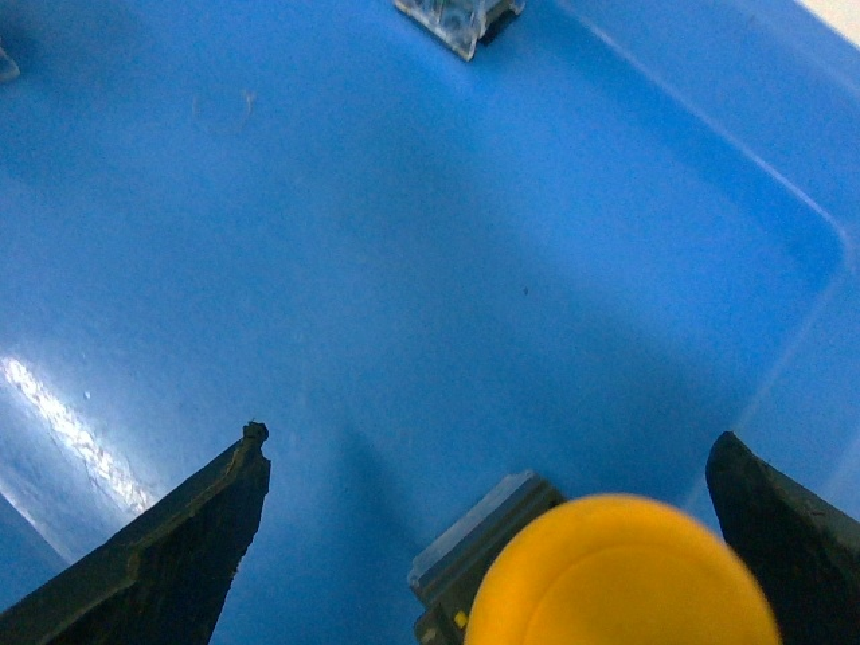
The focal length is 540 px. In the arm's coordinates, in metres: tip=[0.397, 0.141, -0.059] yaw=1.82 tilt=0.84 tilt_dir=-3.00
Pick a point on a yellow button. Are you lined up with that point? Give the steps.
Yellow button: at (620, 571)
Going straight down, the gripper lands at: (456, 470)
Error right in the picture ≈ 0.010 m
Error up in the picture ≈ -0.016 m
Picture right, in the arm's axes = (cos(yaw), sin(yaw)) = (cos(1.82), sin(1.82)) = (-0.247, 0.969)
Picture up, in the arm's axes = (-sin(yaw), cos(yaw)) = (-0.969, -0.247)
Move = error right * picture right + error up * picture up = 0.010 * (-0.247, 0.969) + (-0.016) * (-0.969, -0.247) = (0.013, 0.014) m
Goal = tip + move = (0.397, 0.141) + (0.013, 0.014) = (0.410, 0.155) m
Distance to move = sqrt(0.013^2 + 0.014^2) = 0.019 m
Lined up (within 0.02 m)? 0.019 < 0.02, so yes
